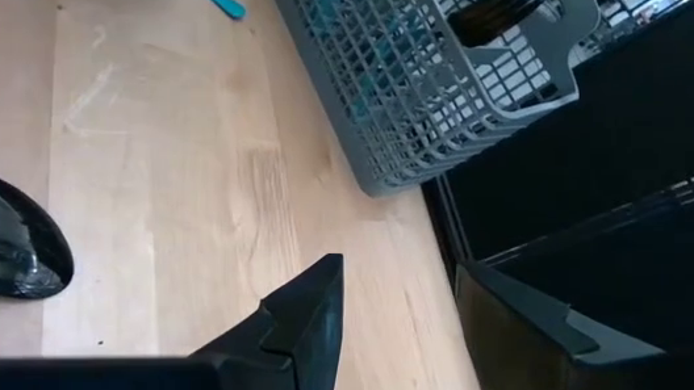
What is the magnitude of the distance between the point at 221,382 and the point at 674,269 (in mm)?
1331

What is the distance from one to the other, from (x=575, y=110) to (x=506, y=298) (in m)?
1.387

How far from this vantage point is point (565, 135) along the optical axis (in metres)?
1.269

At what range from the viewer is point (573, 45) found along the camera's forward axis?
0.302 metres

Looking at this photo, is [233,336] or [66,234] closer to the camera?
[233,336]

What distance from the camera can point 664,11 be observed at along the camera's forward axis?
44.35 inches

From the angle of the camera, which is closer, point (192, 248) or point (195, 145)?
point (192, 248)

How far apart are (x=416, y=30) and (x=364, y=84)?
5.9 centimetres

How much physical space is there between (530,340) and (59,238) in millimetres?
204

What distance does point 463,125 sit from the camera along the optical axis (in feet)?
0.960

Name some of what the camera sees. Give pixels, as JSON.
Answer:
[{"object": "grey wire-mesh basket", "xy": [438, 78]}]

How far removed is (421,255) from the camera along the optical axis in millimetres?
374

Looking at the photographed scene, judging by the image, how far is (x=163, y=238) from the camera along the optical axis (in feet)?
0.763

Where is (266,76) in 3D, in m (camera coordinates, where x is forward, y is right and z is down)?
(0.341, -0.064, -0.094)

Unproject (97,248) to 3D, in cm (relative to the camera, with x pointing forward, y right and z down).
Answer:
(20.9, -12.1, 2.6)

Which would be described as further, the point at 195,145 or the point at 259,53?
the point at 259,53

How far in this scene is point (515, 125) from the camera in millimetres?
298

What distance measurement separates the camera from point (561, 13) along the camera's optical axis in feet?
1.004
